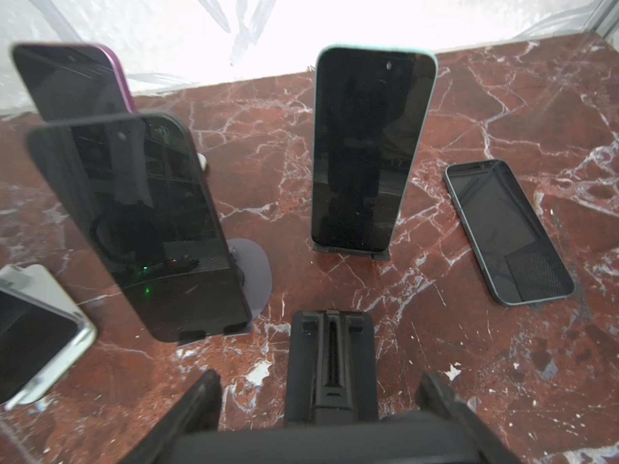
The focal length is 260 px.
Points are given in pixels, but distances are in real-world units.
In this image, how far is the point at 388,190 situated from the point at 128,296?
19.0 centimetres

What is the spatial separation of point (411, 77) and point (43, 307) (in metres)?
0.295

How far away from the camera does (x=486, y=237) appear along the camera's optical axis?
25.0cm

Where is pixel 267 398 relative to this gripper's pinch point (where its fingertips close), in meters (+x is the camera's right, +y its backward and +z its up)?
(-0.034, -0.113, -0.072)

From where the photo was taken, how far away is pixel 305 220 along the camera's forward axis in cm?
27.7

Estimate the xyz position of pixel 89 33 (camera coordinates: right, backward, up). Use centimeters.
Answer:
(-29.3, -35.9, 24.9)

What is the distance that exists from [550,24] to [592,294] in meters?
0.455

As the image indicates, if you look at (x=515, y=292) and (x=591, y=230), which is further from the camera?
(x=591, y=230)

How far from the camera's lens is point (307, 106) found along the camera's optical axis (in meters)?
0.357

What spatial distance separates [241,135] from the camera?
339 mm

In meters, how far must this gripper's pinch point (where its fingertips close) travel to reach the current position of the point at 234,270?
0.097

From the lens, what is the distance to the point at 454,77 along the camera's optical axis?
0.372 metres

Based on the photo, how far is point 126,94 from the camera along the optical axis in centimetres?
18.8

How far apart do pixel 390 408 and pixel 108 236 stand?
0.718 ft

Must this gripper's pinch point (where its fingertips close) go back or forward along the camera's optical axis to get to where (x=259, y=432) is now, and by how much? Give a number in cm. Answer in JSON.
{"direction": "back", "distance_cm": 3.8}

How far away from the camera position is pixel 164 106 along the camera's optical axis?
1.224ft

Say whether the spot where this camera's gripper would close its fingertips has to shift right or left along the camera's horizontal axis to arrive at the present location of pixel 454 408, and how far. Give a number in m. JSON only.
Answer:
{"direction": "right", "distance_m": 0.039}

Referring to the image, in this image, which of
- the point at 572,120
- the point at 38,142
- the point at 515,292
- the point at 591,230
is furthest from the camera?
the point at 572,120

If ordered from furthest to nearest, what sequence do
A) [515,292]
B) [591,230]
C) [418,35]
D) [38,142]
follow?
1. [418,35]
2. [591,230]
3. [515,292]
4. [38,142]

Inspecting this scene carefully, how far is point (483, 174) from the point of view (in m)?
0.282

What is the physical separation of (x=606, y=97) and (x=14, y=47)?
61.1 cm

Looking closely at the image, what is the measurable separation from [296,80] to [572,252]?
15.04 inches

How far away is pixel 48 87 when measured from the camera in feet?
0.611

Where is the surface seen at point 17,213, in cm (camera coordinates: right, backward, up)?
(-32.8, -30.2, 2.0)

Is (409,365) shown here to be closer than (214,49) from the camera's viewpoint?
Yes

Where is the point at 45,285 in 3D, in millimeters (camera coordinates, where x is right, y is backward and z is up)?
(-248, -252, -47)

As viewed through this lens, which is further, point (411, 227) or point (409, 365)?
point (411, 227)
